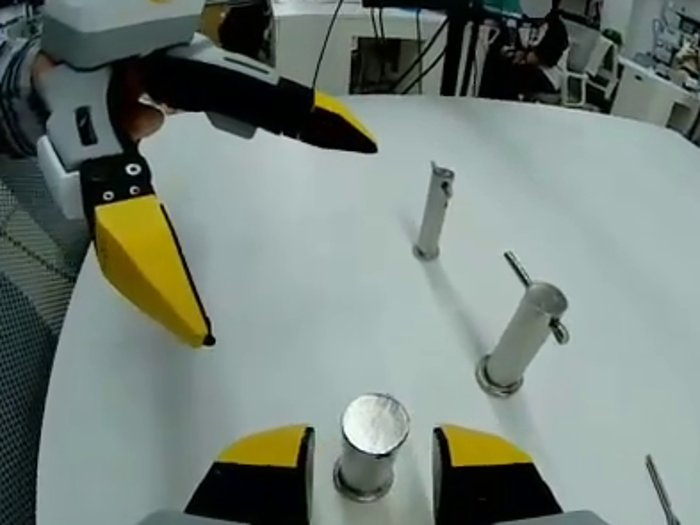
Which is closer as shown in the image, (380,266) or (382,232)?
(380,266)

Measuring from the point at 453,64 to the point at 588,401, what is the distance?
0.72 metres

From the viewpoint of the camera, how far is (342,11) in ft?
5.22

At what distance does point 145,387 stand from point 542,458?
0.660 ft

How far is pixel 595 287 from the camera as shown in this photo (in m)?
0.23

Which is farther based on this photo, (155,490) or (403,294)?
(403,294)

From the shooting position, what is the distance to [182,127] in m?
0.41

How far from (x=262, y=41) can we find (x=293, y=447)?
3620 millimetres

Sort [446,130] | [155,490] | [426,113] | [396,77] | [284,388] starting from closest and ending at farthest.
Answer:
[155,490], [284,388], [446,130], [426,113], [396,77]

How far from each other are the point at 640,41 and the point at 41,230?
623.1 cm

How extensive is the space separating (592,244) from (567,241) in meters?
0.03

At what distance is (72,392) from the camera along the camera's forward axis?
0.514ft

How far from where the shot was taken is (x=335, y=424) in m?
0.16

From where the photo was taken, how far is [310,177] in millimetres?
321

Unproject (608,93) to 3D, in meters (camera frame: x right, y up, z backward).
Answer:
(2.302, 1.515, -2.543)

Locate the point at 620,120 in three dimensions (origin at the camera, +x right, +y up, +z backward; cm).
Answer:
(57.3, 30.3, -60.7)

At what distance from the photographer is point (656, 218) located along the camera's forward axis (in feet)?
1.05

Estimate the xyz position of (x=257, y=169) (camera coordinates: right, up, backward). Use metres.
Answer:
(-0.084, 0.084, -0.329)

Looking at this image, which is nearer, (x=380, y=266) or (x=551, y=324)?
(x=551, y=324)

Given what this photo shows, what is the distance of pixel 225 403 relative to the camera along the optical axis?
0.544 ft

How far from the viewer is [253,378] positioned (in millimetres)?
178

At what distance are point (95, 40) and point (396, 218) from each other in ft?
0.76

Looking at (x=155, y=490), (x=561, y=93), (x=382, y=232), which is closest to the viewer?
(x=155, y=490)
